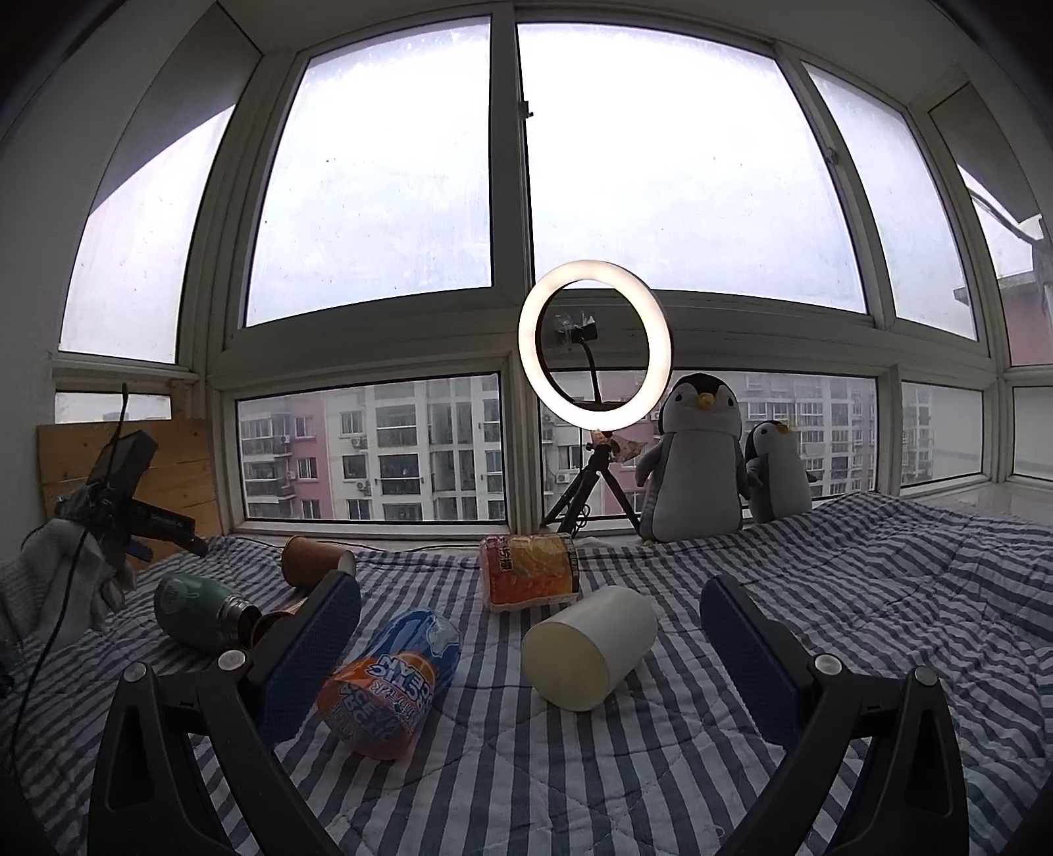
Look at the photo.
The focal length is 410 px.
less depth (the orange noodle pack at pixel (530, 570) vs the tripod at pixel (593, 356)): orange noodle pack
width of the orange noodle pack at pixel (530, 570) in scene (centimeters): 10.3
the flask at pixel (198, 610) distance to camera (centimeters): 27.4
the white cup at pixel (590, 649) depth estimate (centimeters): 24.7
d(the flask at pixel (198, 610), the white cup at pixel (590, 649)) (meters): 0.359
